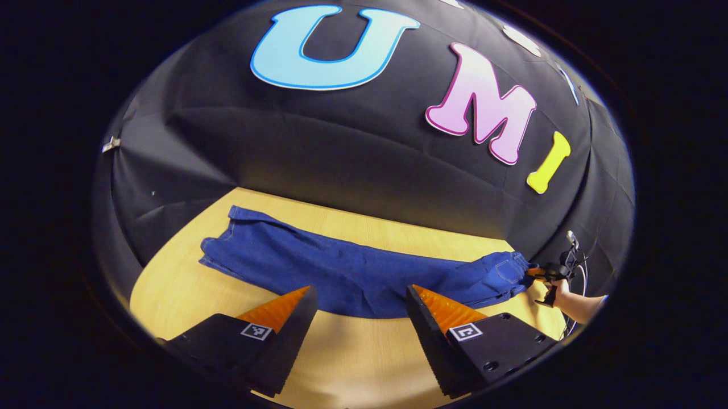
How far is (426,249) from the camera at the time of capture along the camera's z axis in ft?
1.499

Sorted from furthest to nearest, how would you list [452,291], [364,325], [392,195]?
[392,195] → [452,291] → [364,325]

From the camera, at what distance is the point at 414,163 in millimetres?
376

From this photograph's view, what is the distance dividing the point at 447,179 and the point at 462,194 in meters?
0.079

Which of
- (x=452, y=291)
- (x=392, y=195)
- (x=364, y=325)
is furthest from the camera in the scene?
(x=392, y=195)

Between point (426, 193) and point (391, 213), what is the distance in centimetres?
11.5

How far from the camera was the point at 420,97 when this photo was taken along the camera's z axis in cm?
27.1

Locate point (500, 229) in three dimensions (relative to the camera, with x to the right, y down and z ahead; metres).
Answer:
(0.526, 0.096, 0.550)

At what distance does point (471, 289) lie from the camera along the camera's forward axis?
32.5 cm

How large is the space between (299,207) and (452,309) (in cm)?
44.4

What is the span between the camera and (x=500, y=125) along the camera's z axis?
11.35 inches

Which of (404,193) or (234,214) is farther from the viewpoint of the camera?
(404,193)

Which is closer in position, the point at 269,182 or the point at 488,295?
the point at 488,295

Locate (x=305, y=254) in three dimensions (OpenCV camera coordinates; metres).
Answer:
(-0.109, 0.100, 0.318)

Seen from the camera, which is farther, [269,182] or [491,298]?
[269,182]

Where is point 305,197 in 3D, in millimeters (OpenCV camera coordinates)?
(-156, -30, 471)

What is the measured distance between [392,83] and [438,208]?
371 millimetres

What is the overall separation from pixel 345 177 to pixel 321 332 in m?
0.355

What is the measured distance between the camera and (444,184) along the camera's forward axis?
1.358 ft

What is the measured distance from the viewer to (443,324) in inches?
3.18

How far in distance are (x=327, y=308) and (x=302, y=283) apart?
0.204ft

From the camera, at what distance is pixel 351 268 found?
1.104 feet

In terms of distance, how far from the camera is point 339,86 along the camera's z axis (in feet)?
0.848
